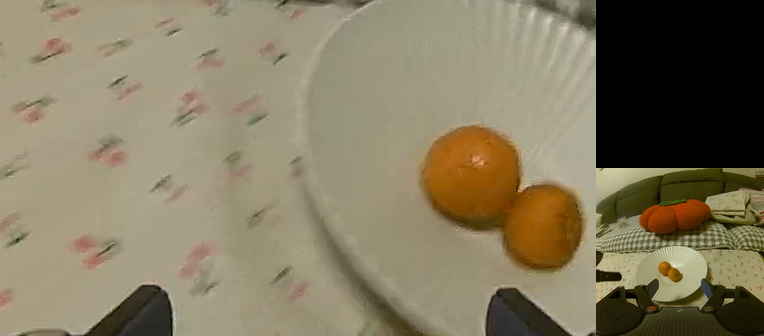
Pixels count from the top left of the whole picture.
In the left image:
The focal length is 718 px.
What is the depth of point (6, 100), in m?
0.296
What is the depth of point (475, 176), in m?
0.297
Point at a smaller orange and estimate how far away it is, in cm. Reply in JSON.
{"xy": [544, 226], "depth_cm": 29.2}
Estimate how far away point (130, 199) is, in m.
0.280
